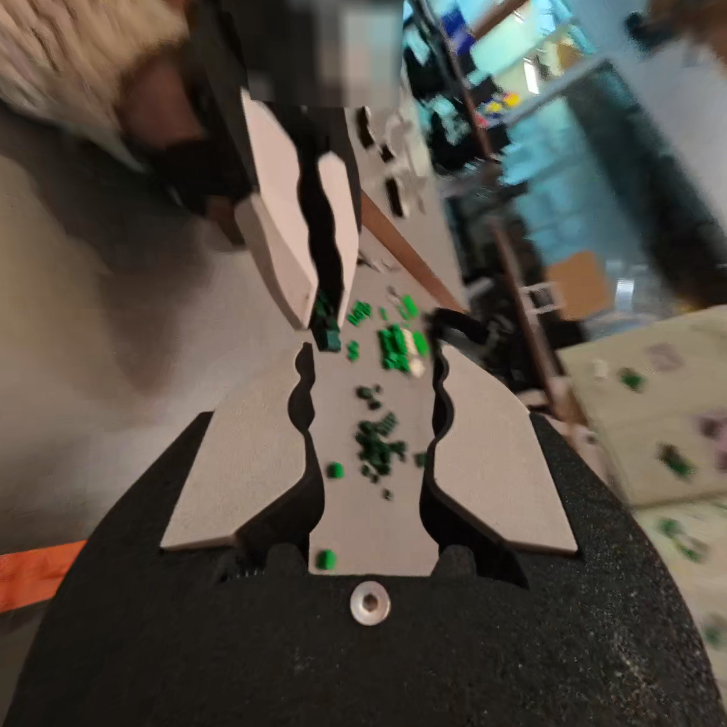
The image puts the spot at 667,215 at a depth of 3.48 meters.
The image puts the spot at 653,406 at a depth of 0.35 meters.
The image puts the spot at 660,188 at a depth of 3.58 meters.
